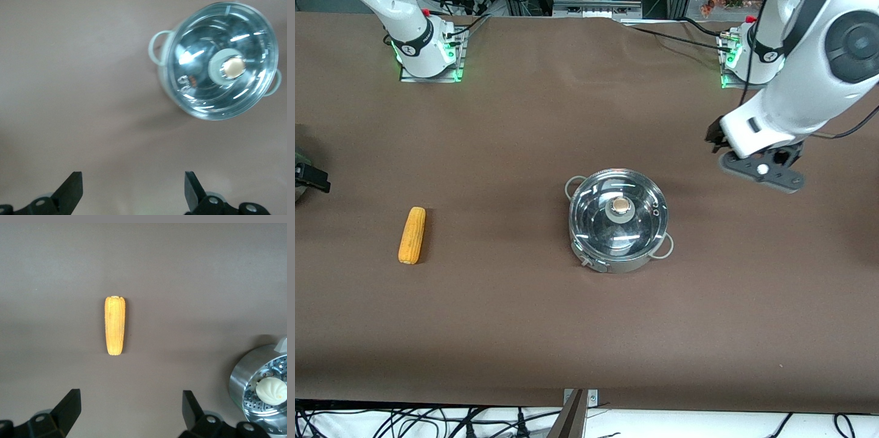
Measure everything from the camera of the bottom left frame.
<question>The corn at (115,325) — how far ahead of the fingertips along the approach axis?
a: 10.9 inches
b: 17.8 inches</question>
<answer>a</answer>
<question>How far above or below the gripper's pointing line does the corn at (115,325) sit in the in-hand camera?
a: up 1.7 inches
b: down 1.7 inches</question>
<answer>a</answer>
<question>Right or left: which way to slide the gripper toward the corn at (115,325)?
a: left
b: right</question>
<answer>a</answer>
